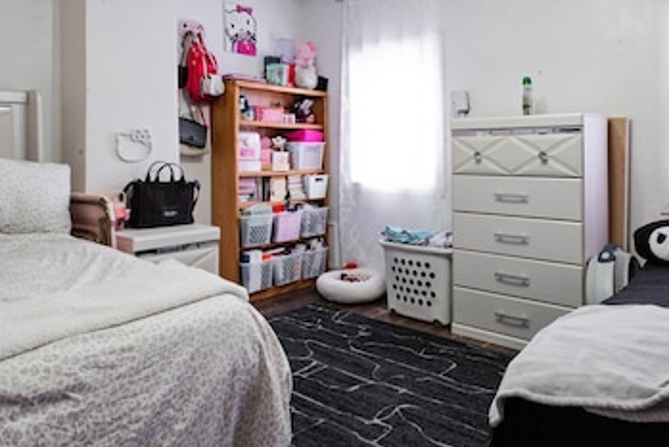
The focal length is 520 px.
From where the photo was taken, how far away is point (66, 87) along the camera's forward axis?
3.03 m

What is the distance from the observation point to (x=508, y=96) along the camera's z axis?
3162mm

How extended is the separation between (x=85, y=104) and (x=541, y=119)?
251 centimetres

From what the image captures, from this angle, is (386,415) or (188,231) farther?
(188,231)

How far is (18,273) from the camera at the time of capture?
1.73 m

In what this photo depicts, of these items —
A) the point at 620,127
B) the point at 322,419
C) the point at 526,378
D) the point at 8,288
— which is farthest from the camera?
the point at 620,127

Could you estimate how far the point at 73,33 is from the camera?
2.93 m

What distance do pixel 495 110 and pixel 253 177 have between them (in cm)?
177

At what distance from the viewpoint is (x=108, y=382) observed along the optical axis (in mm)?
1245

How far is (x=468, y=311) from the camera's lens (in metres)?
3.01

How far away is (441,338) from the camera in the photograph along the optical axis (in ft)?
9.89

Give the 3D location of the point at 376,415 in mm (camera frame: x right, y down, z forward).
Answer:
(176, 755, 2188)

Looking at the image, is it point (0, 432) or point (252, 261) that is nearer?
point (0, 432)

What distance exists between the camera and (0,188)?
7.49 ft

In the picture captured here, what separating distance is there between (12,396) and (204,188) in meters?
2.73

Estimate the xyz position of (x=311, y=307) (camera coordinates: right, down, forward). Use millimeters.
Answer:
(-147, 548, 3610)

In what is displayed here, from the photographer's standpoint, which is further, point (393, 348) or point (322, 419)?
point (393, 348)

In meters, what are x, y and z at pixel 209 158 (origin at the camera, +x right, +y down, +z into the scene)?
(-0.90, -0.49, 3.76)

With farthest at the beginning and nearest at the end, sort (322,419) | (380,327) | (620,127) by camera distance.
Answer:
(380,327) > (620,127) > (322,419)

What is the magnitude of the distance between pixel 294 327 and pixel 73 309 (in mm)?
1966

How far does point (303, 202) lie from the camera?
4.12 m

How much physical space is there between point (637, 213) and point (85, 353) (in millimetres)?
2721

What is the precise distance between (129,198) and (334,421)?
5.70 feet
